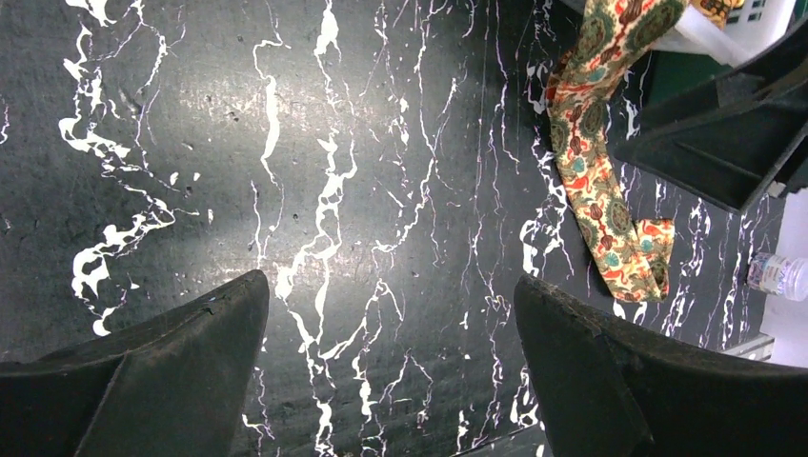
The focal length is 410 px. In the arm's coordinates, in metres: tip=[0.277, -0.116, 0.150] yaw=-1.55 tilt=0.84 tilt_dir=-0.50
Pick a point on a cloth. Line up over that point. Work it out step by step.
Cloth: pixel (624, 26)
Going straight down, the gripper lands at: (290, 227)
Gap right in the picture ≈ 0.175 m
Gap up in the picture ≈ 0.122 m
Picture right, in the arm's axes = (cos(yaw), sin(yaw)) = (cos(-1.55), sin(-1.55)) = (0.021, -1.000)
Picture up, in the arm's axes = (-sin(yaw), cos(yaw)) = (1.000, 0.021)
Move = gap right · picture right + gap up · picture up = 0.175 · (0.021, -1.000) + 0.122 · (1.000, 0.021) = (0.126, -0.172) m
Goal = tip + move = (0.277, -0.116) + (0.126, -0.172) = (0.403, -0.288) m
Length of the move = √(0.126² + (-0.172)²) = 0.213 m
Lined up before moving (within 0.02 m)? 0.213 ≥ 0.02, so no
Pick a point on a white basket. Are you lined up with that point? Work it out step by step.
White basket: pixel (756, 28)
Going straight down, the gripper lands at: (290, 227)
Gap right in the picture ≈ 0.343 m
Gap up in the picture ≈ 0.147 m
Picture right, in the arm's axes = (cos(yaw), sin(yaw)) = (cos(-1.55), sin(-1.55)) = (0.021, -1.000)
Picture up, in the arm's axes = (-sin(yaw), cos(yaw)) = (1.000, 0.021)
Move = gap right · picture right + gap up · picture up = 0.343 · (0.021, -1.000) + 0.147 · (1.000, 0.021) = (0.154, -0.340) m
Goal = tip + move = (0.277, -0.116) + (0.154, -0.340) = (0.431, -0.456) m
Length of the move = √(0.154² + (-0.340)²) = 0.373 m
Lined up (within 0.02 m)? 0.373 ≥ 0.02, so no
